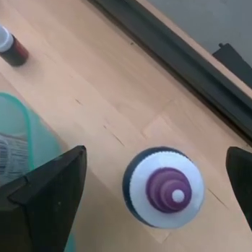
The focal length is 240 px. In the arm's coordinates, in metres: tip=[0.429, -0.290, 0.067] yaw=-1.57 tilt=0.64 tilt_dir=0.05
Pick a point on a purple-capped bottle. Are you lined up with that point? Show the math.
Purple-capped bottle: at (164, 188)
Spot straight below the gripper: (159, 162)
Error right in the image ≈ 0.000 m
Error up in the image ≈ -0.012 m
Image right, in the arm's axes = (cos(yaw), sin(yaw)) = (cos(-1.57), sin(-1.57)) = (0.001, -1.000)
Image up, in the arm's axes = (-sin(yaw), cos(yaw)) = (1.000, 0.001)
Move = error right × image right + error up × image up = 0.000 × (0.001, -1.000) + (-0.012) × (1.000, 0.001) = (-0.012, 0.000) m
Goal = tip + move = (0.429, -0.290) + (-0.012, 0.000) = (0.417, -0.290) m
Distance to move = √((-0.012)² + 0.000²) = 0.012 m
Lined up (within 0.02 m)? 0.012 < 0.02, so yes
